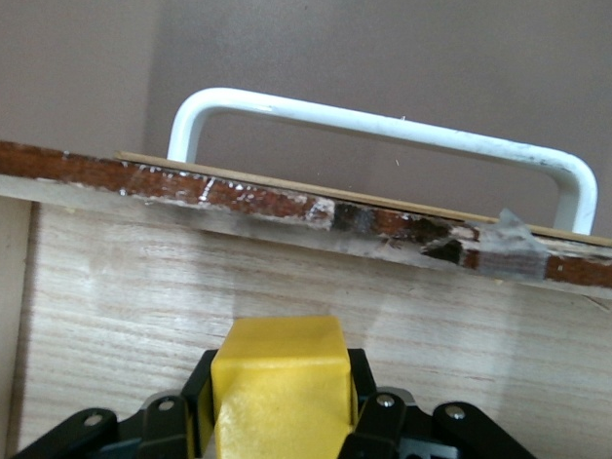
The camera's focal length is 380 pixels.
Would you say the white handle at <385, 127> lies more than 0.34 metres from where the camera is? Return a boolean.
False
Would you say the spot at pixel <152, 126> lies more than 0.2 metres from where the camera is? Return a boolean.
True
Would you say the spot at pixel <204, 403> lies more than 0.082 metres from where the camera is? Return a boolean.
True
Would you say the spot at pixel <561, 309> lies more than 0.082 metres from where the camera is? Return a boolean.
True
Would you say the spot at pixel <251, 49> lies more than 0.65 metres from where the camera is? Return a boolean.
False
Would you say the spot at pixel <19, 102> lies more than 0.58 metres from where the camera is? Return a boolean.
False
